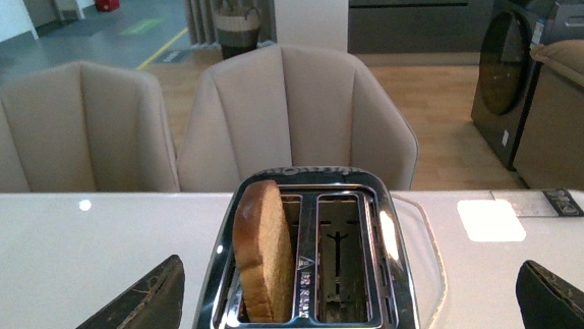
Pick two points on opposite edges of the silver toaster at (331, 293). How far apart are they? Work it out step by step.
Physical size: about 15.3 cm
Edge pixels: (200, 293), (414, 293)
Size in pixels = 414 - 200 = 214 px
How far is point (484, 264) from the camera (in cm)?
56.4
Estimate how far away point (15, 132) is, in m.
0.83
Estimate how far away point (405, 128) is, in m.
0.86
